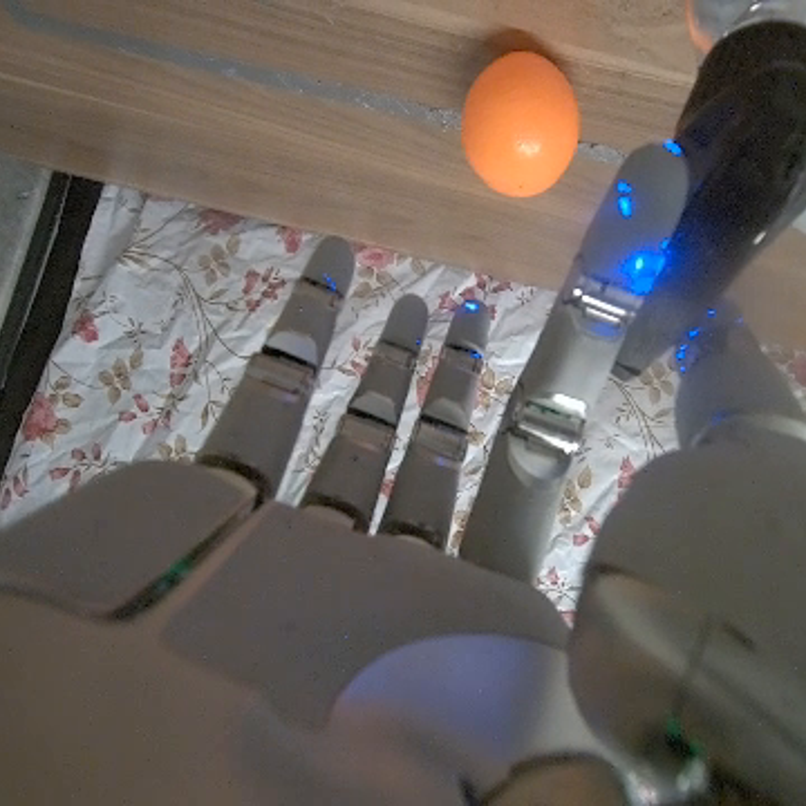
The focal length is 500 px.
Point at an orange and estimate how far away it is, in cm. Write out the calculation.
Pixel: (522, 122)
Edge pixels: (462, 114), (578, 114)
Apparent size = 578 − 462 = 116 px
Real size ≈ 6.9 cm
Distance = focal length × real size / apparent size = 500 × 6.9 / 116 = 29.7 cm
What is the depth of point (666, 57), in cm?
29.2
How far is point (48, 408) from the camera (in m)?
0.61
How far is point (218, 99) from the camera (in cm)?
41.7
